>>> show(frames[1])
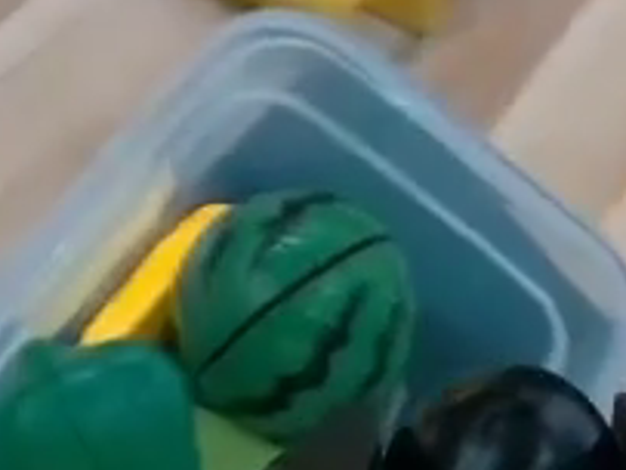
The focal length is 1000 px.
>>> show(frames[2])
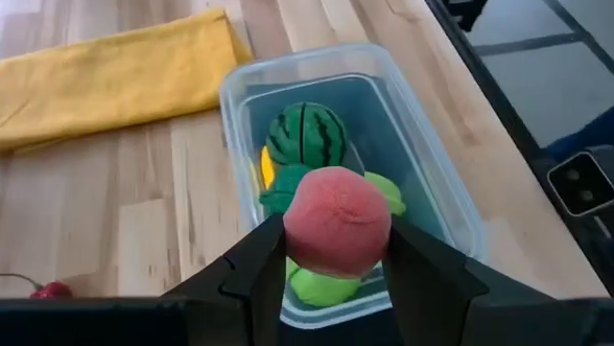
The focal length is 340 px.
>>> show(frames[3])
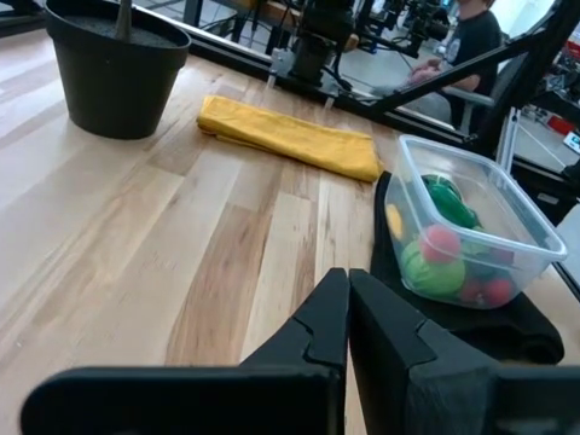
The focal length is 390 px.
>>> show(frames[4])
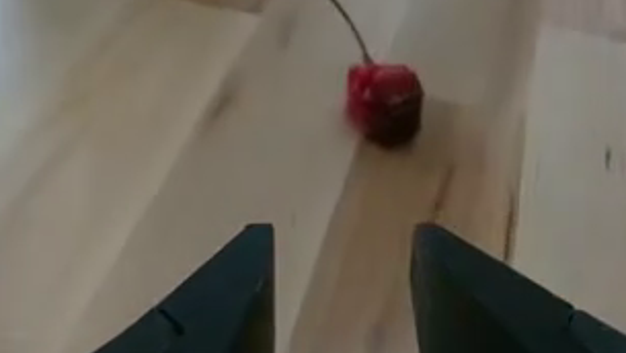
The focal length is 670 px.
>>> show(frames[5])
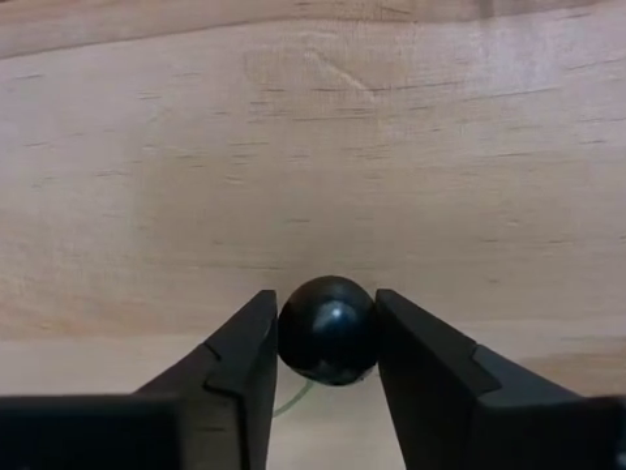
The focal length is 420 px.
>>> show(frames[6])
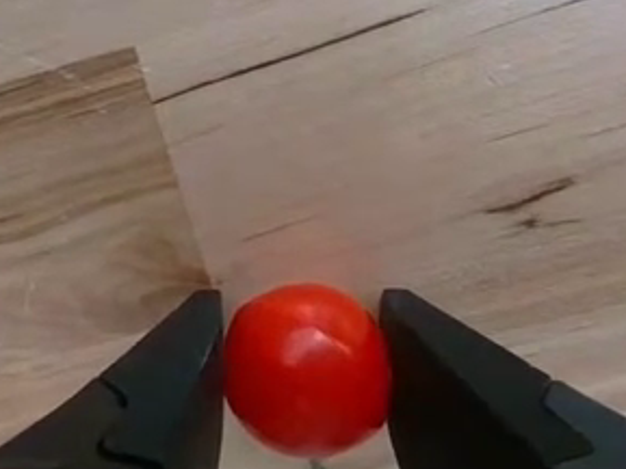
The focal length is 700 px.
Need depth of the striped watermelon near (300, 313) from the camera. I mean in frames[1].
0.230 metres from the camera.
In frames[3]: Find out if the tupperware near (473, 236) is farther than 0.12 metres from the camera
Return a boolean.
True
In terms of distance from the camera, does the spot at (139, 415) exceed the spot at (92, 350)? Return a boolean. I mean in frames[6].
False
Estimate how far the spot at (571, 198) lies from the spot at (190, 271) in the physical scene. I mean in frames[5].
Somewhere around 0.102 metres.
